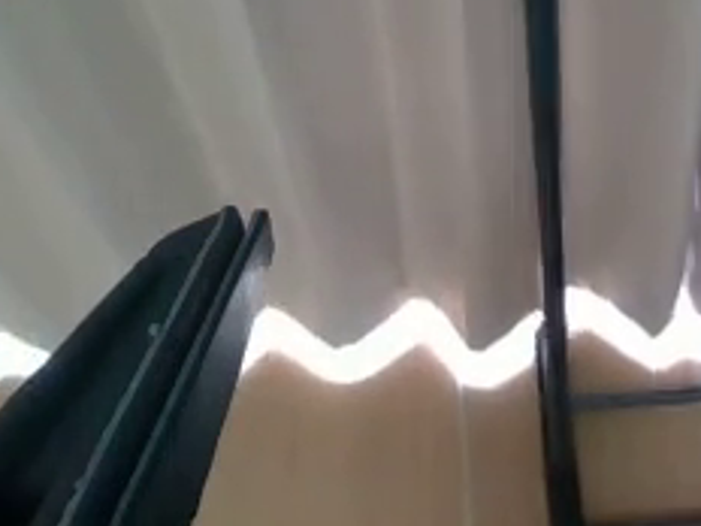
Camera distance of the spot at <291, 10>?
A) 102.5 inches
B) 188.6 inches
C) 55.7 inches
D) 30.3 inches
D)
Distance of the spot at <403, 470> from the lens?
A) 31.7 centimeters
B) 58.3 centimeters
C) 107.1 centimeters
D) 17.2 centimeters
C)
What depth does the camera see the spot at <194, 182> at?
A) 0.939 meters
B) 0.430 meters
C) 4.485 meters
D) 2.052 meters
A)
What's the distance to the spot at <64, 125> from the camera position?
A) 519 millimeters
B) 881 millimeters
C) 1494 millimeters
B)
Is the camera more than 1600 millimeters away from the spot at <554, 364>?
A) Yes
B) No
B)
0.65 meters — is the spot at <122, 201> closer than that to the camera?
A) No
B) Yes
A)
